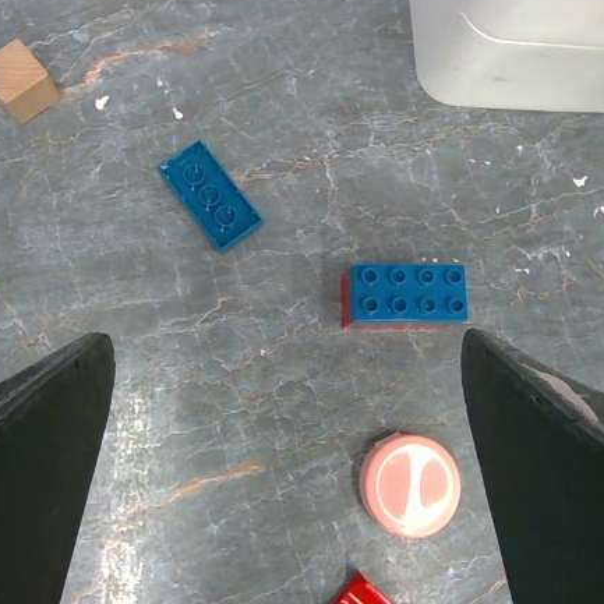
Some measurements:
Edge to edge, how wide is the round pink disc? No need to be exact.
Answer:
2 inches
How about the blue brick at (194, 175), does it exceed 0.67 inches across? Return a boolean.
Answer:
True
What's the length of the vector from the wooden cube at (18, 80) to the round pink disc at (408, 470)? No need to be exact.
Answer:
12 inches
